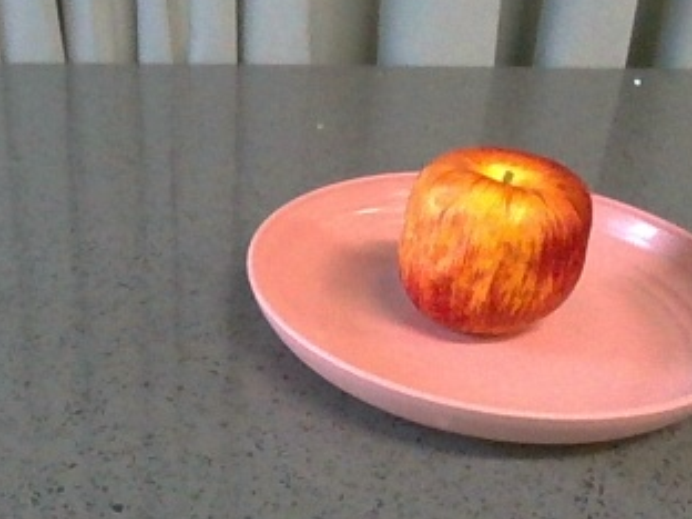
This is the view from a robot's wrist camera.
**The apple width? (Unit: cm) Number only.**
6.7

